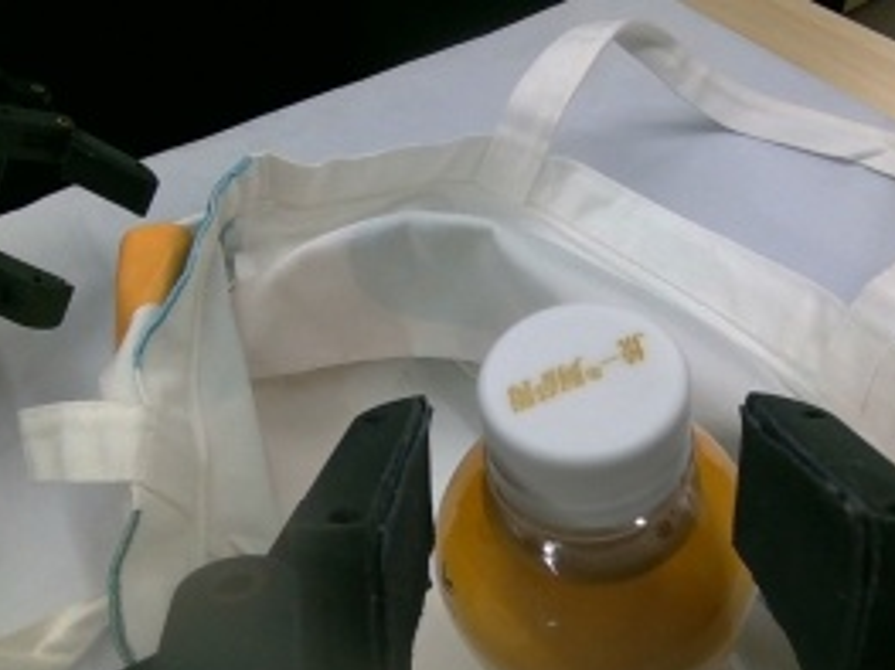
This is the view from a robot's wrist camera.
> How wide should I open the fingers to get around the cap? Answer in meters. No need to be exact.
0.02
> how far is the bottle located at (597, 590) from the cap located at (583, 369) in real life
Answer in meters. No need to be exact.
0.03
> The bottle — depth? Answer in meters. No need to be exact.
0.09
